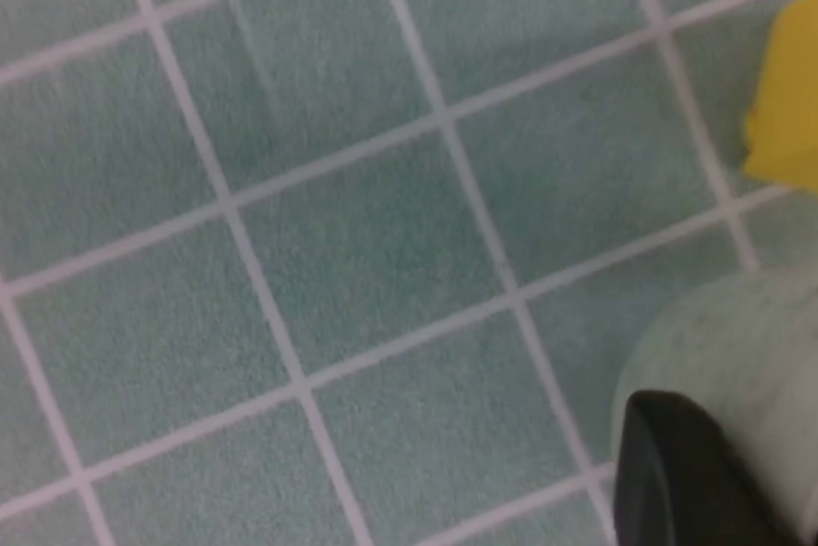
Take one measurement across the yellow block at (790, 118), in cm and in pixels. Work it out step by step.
Actual size ≈ 3.9 cm
Edge pixels: (790, 5), (790, 186)
Apparent size = 186 - 5 = 181 px
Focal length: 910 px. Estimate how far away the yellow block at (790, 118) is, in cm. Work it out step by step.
Depth = focal length * actual size / apparent size = 910 * 3.9 / 181 = 19.6 cm
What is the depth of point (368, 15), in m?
0.208
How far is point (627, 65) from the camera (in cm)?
21.0
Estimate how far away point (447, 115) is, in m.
0.208
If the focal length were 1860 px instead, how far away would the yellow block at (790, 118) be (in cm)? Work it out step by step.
Depth = focal length * actual size / apparent size = 1860 * 3.9 / 181 = 40.1 cm
